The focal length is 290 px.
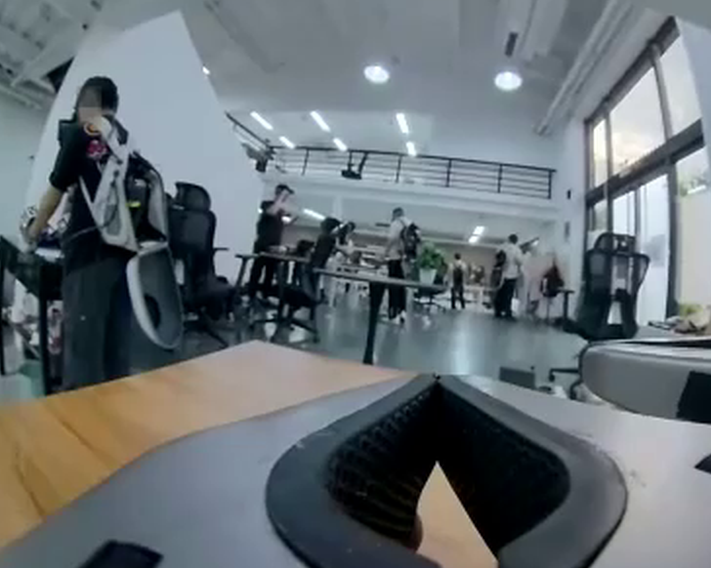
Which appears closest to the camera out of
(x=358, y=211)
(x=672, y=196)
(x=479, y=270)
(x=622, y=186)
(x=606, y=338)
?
(x=606, y=338)

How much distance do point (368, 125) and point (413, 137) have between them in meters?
1.07

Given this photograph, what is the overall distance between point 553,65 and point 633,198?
116.22 inches

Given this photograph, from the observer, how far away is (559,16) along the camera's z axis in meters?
2.60

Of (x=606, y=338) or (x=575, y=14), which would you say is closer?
(x=606, y=338)

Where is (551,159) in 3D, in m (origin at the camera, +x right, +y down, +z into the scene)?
(4.252, -2.697, 5.127)

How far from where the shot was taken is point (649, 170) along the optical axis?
251.0cm

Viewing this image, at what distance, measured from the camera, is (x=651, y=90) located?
225.5cm

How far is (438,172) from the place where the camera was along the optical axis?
19.602 feet

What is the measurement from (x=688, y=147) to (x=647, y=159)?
783 mm

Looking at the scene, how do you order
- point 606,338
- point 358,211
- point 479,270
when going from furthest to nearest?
point 358,211 → point 479,270 → point 606,338

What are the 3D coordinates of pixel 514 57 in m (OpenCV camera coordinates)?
(2.694, -4.061, 3.778)

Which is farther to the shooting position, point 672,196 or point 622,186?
point 622,186

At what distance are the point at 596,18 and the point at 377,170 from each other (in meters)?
5.26

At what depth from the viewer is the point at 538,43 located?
10.749 feet

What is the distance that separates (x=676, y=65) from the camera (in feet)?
5.41

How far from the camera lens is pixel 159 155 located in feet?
10.01

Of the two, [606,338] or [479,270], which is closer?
[606,338]

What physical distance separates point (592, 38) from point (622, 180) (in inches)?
94.86

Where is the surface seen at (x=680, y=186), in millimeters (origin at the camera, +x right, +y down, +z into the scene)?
(3752, -1007, 2002)

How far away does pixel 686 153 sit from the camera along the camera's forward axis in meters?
1.82

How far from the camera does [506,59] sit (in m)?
3.87

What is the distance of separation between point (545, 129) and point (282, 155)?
20.458 ft
